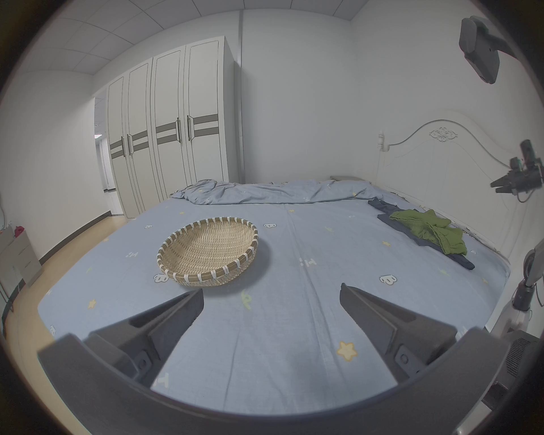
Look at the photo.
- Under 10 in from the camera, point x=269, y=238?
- No.
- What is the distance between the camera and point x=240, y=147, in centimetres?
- It's about 167 cm away.
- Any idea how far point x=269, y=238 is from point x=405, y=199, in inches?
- Roughly 47 in.
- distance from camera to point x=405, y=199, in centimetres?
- 93 cm or so.
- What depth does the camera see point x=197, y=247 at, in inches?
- Looks like 17 in.
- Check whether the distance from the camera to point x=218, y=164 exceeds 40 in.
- Yes.
